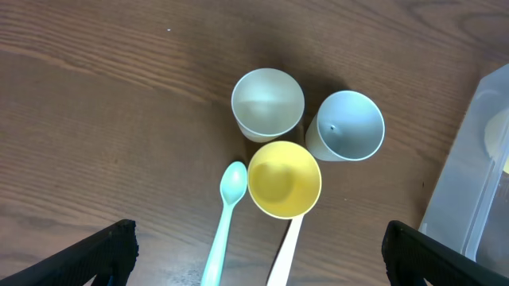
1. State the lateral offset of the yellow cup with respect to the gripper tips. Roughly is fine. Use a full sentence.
The off-center distance of the yellow cup from the gripper centerline is 4cm to the right.
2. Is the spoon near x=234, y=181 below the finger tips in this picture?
No.
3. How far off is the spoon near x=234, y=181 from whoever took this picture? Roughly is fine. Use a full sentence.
The spoon near x=234, y=181 appears at a camera distance of 33cm.
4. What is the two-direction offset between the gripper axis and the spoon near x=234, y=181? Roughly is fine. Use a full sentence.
The sideways and vertical offset from the gripper's axis to the spoon near x=234, y=181 is 3cm to the left and 12cm down.
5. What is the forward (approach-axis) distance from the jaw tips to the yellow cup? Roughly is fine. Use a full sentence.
Ignoring sideways offset, the yellow cup is ahead of the fingertips along the tool axis by 22cm.
